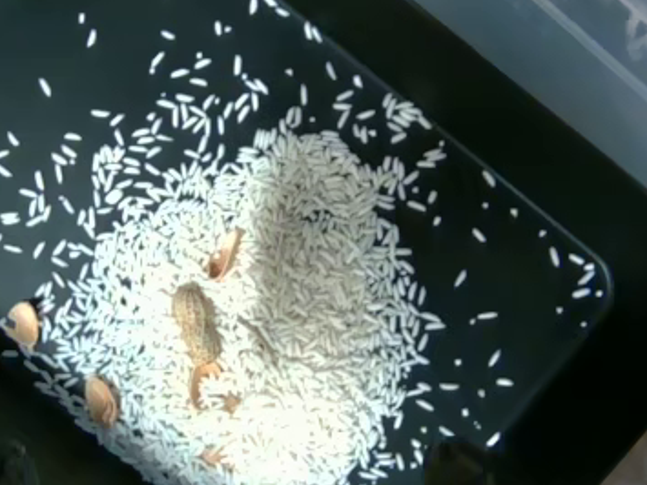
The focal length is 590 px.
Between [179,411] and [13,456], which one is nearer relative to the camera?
[13,456]

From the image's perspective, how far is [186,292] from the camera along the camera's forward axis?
0.206 meters

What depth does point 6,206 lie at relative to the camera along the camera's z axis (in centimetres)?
20.0

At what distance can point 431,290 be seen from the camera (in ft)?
0.723

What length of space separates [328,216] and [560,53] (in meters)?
0.087

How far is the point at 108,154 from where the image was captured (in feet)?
0.672

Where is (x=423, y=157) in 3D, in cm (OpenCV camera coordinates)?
(3.4, -3.0, 22.0)

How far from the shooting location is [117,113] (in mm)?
206

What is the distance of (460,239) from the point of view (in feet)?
0.729

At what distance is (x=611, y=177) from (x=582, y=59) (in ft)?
0.154

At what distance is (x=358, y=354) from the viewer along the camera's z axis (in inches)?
8.47

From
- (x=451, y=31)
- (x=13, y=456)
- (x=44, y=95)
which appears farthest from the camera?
(x=44, y=95)

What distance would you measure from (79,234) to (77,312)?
0.094 feet

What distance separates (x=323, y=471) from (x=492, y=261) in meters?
0.097

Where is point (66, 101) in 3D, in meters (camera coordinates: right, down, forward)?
(-0.093, -0.051, 0.203)

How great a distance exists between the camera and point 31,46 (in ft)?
0.663

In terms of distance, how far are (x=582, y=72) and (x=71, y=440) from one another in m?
0.195

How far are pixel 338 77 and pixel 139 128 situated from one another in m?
0.073

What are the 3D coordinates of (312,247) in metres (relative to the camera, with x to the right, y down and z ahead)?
(-0.005, 0.002, 0.213)

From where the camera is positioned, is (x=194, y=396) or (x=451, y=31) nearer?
(x=451, y=31)

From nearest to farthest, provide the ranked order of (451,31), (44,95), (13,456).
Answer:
(13,456) < (451,31) < (44,95)

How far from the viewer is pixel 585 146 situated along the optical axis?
0.618 feet

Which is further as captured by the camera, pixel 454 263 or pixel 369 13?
pixel 454 263
